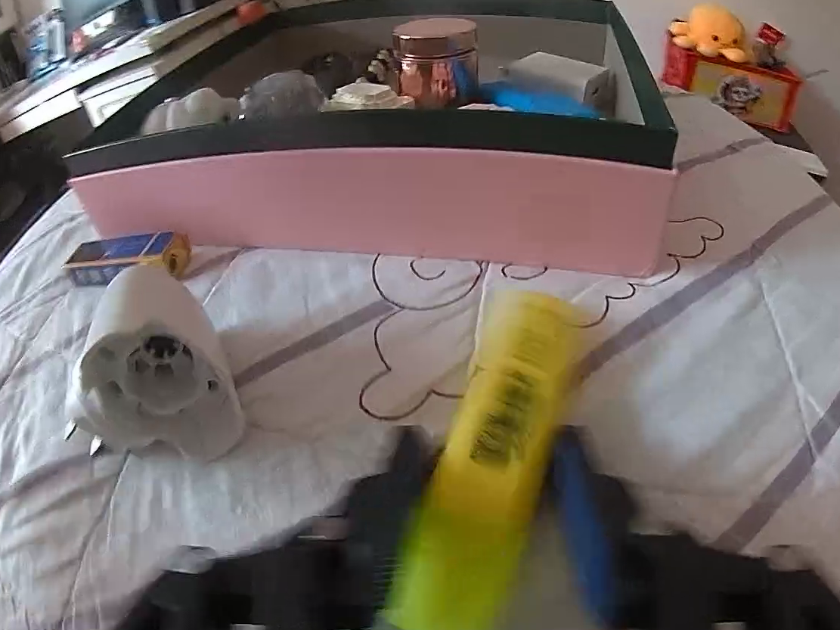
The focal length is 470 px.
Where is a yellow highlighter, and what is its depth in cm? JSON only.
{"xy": [470, 528], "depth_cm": 9.5}
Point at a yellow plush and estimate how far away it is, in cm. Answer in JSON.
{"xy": [714, 29], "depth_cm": 81.1}
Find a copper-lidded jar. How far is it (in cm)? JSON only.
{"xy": [437, 50], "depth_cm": 20.7}
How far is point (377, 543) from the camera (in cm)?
7.5
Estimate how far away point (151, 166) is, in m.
0.15
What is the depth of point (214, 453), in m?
0.12
